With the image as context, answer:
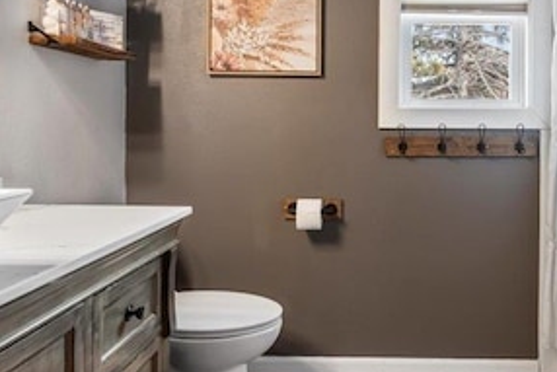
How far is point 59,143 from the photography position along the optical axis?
2.43m

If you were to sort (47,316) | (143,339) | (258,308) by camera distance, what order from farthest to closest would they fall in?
(258,308), (143,339), (47,316)

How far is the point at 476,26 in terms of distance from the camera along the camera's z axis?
2.79 meters

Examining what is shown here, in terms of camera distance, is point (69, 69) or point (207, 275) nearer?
point (69, 69)

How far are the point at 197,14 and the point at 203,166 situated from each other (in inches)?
26.2

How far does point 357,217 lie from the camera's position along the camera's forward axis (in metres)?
2.90

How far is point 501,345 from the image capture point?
9.44ft

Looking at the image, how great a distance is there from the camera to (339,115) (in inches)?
113

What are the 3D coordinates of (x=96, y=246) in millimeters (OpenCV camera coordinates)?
(-361, 117, 1414)

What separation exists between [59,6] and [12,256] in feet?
3.87

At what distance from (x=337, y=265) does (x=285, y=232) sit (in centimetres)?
27

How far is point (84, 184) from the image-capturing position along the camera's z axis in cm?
265

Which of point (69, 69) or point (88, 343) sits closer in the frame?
point (88, 343)

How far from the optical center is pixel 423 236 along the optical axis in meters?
2.87

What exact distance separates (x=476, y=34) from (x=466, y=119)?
15.1 inches

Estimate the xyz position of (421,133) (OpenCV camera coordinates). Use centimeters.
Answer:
(62, -23, 282)

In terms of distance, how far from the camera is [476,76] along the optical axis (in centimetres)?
281

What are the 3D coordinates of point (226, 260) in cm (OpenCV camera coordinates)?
(-21, 31, 299)

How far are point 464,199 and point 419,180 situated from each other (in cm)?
21

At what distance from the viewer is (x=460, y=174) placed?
283 centimetres

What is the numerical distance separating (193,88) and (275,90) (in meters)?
0.36

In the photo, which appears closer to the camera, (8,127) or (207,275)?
(8,127)

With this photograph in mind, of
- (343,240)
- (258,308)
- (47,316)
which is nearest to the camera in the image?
(47,316)
